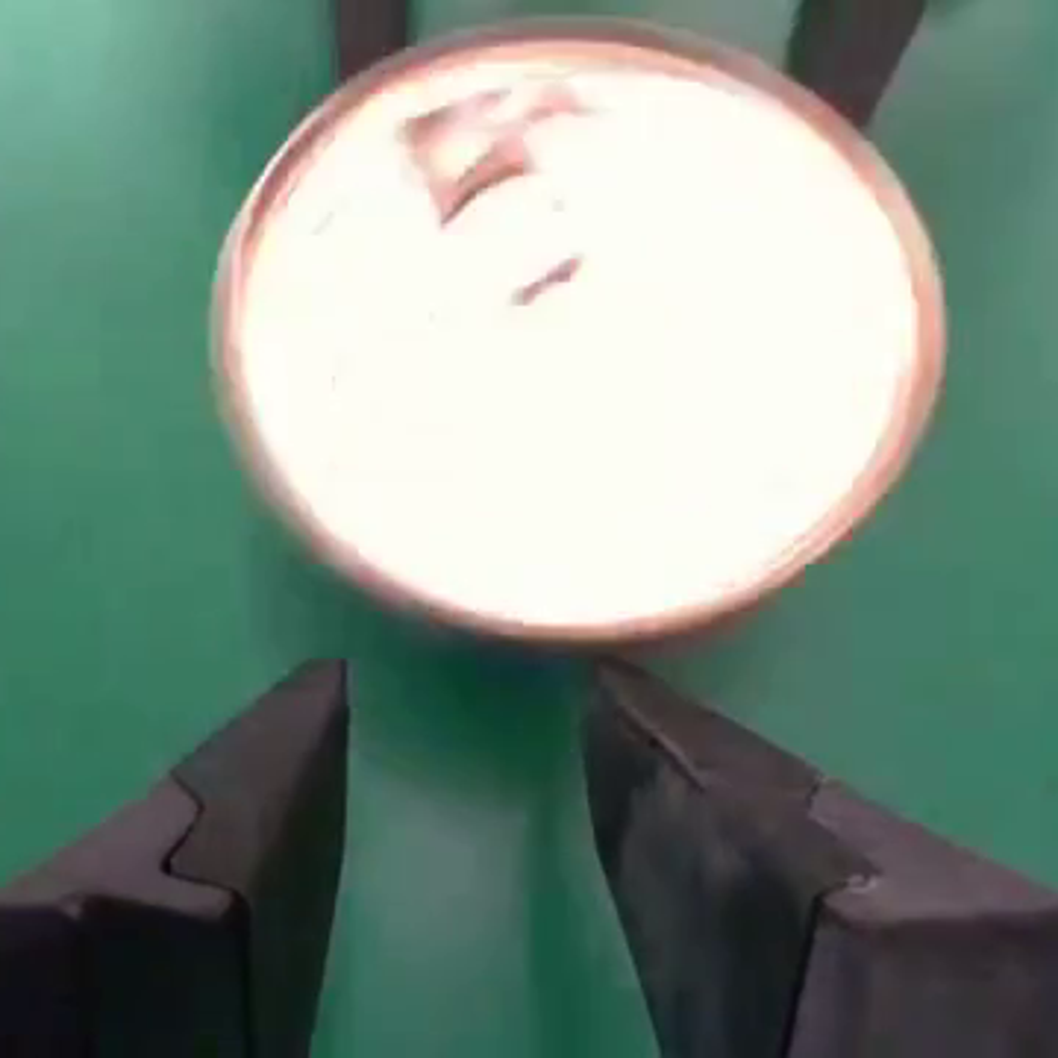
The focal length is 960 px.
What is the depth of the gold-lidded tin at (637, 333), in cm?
11.5
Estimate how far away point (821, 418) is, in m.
0.11
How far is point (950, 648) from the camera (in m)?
0.15
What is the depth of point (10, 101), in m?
0.20
